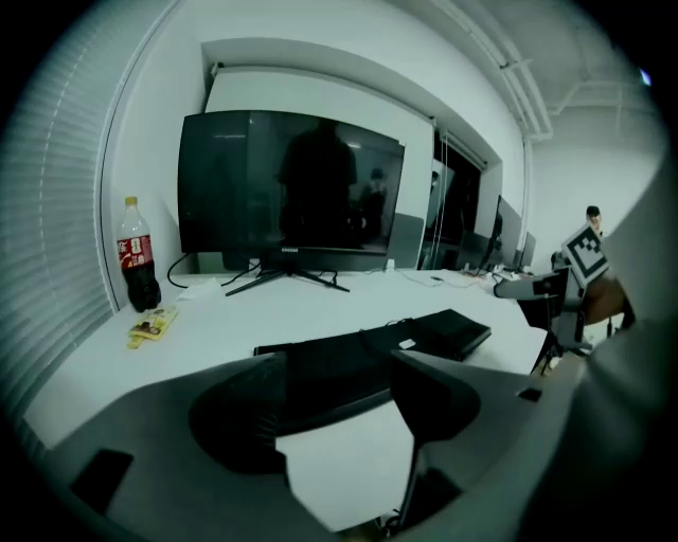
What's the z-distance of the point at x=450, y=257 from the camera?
131.5 centimetres

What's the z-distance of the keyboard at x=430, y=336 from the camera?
23.9 centimetres

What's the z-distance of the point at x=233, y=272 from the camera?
49.5 centimetres

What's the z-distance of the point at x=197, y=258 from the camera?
57.8 centimetres

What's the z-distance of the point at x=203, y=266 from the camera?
58.0 centimetres

